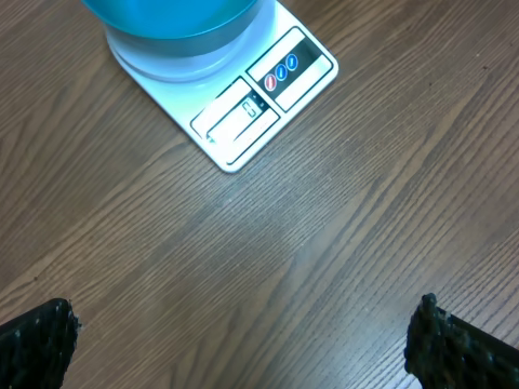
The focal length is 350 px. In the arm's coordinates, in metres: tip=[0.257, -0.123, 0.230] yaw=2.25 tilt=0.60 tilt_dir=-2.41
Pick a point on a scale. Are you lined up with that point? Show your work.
Scale: at (231, 92)
Where the gripper would land if lowered straight down: (254, 267)
Offset right in the picture ≈ -0.022 m
Offset up in the picture ≈ 0.163 m
Picture right, in the arm's axes = (cos(yaw), sin(yaw)) = (cos(2.25), sin(2.25)) = (-0.628, 0.778)
Picture up, in the arm's axes = (-sin(yaw), cos(yaw)) = (-0.778, -0.628)
Move = offset right * picture right + offset up * picture up = -0.022 * (-0.628, 0.778) + 0.163 * (-0.778, -0.628) = (-0.113, -0.119) m
New position = tip + move = (0.257, -0.123) + (-0.113, -0.119) = (0.144, -0.242) m
Length of the move = sqrt((-0.113)^2 + (-0.119)^2) = 0.164 m
Lined up (within 0.02 m)? 0.164 >= 0.02, so no
